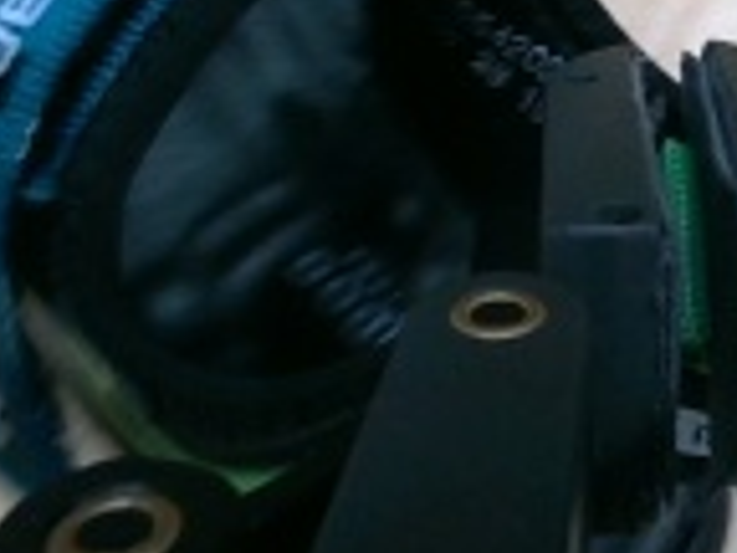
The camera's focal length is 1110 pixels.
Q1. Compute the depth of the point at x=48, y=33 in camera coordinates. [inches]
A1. around 4.5 inches

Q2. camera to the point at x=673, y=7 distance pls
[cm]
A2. around 18.4 centimeters

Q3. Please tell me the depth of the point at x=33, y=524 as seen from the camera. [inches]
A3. around 2.7 inches

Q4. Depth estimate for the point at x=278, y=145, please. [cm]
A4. around 16.1 centimeters

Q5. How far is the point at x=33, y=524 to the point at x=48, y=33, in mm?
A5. around 60 millimeters

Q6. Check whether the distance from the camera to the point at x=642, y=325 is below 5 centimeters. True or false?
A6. false

